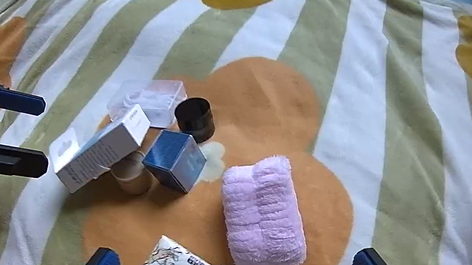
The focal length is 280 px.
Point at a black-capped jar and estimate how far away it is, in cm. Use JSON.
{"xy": [195, 118], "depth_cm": 24.6}
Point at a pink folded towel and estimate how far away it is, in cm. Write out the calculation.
Pixel: (263, 215)
Edges: (225, 223), (299, 209)
Apparent size = √((299 - 225)² + (223 - 209)²) = 75 px
True size ≈ 5.2 cm
Depth = focal length · true size / apparent size = 280 · 5.2 / 75 = 19.4 cm
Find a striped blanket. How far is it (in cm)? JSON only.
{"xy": [391, 92], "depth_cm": 27.8}
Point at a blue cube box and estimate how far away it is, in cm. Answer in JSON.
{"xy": [173, 159], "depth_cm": 21.3}
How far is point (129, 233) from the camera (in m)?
0.22
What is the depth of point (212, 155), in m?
0.25
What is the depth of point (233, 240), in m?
0.19
